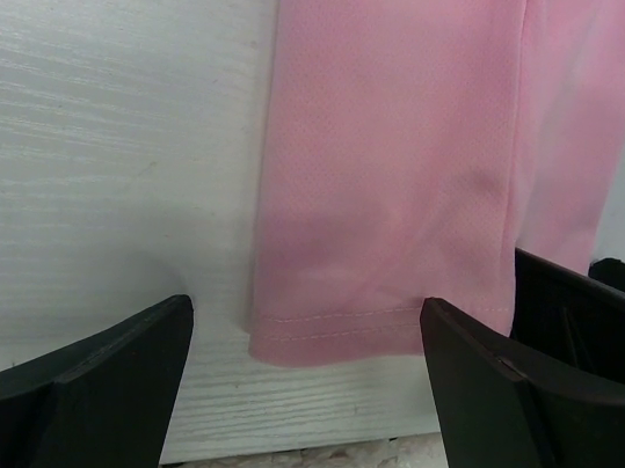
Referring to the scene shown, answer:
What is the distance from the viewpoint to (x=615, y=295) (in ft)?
0.438

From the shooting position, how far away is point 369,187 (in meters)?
0.156

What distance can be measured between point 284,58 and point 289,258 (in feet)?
0.207

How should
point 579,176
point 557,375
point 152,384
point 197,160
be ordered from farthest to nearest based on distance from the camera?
point 579,176 → point 197,160 → point 152,384 → point 557,375

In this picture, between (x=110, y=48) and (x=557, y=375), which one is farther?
(x=110, y=48)

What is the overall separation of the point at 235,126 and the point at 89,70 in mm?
42

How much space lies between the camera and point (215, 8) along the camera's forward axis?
0.132 metres

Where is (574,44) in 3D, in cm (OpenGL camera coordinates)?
(10.4, 7.5, -17.8)

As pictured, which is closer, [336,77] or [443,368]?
[443,368]

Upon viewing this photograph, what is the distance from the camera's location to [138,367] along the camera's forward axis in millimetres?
108

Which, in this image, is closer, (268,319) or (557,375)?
(557,375)

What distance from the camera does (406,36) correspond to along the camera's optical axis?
151 millimetres

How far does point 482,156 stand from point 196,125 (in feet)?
0.303

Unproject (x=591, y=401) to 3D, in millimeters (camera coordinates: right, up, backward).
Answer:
(38, -23, -59)

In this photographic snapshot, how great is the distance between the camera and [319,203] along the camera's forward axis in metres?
0.151

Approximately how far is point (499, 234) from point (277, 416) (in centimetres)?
10.8

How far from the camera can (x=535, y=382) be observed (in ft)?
0.246

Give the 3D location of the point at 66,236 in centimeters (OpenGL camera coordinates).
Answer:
(-7.1, -0.1, -13.2)

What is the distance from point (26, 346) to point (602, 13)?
241 millimetres

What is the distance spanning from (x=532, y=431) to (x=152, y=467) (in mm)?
95

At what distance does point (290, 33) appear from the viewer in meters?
0.140

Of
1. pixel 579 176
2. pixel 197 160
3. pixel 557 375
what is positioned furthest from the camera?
pixel 579 176

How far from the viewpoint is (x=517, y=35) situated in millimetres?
145
